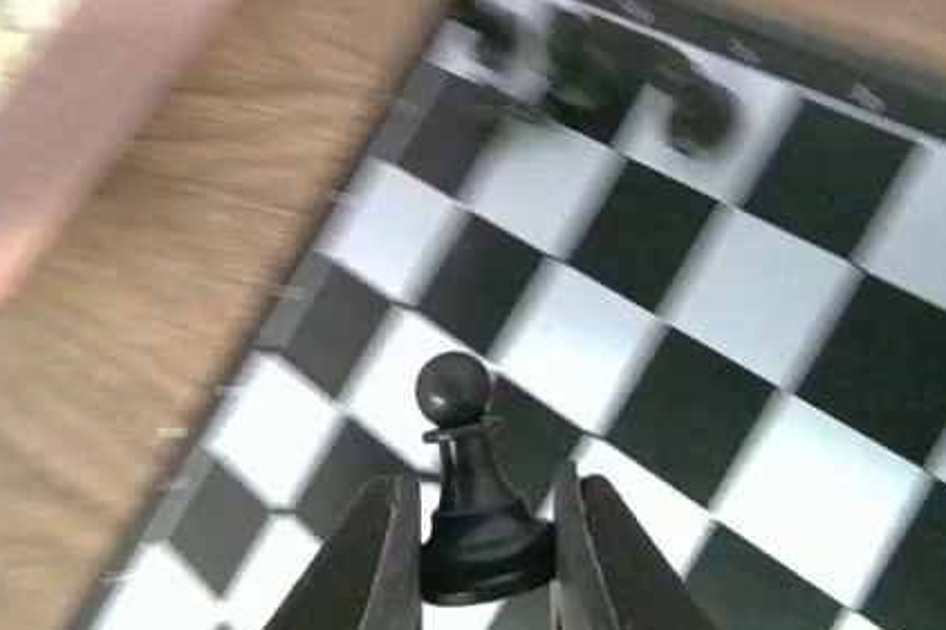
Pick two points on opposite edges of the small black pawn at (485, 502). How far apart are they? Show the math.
Real span ≈ 2.5 cm
Endpoints: (483, 363), (488, 600)
Apparent span = √((488 - 483)² + (600 - 363)²) = 237 px
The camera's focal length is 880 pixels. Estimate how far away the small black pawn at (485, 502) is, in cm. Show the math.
Depth = focal length · real span / apparent span = 880 · 2.5 / 237 = 9.3 cm
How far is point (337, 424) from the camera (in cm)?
23.6
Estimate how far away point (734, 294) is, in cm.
20.1
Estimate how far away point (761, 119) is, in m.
0.210
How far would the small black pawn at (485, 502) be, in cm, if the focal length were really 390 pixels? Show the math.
Depth = focal length · real span / apparent span = 390 · 2.5 / 237 = 4.1 cm
